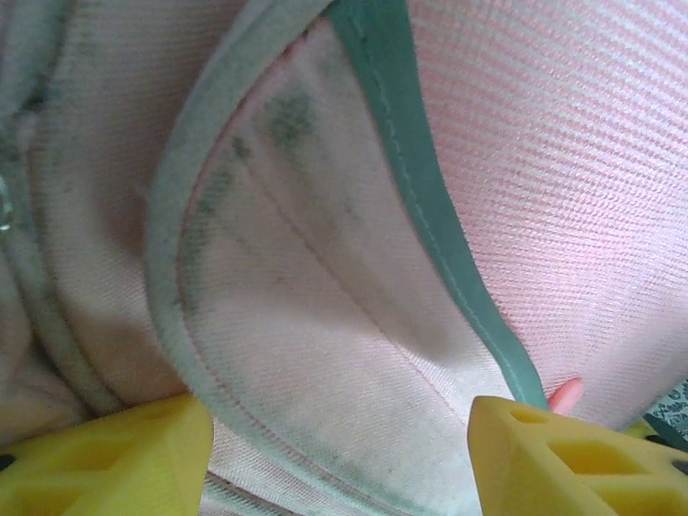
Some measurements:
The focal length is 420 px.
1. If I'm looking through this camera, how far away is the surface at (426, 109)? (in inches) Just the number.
3.0
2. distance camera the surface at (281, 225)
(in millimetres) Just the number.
76
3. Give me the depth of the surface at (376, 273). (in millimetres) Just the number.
89
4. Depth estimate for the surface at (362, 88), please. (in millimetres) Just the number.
72
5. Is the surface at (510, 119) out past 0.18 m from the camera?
nope
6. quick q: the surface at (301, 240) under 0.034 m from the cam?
nope
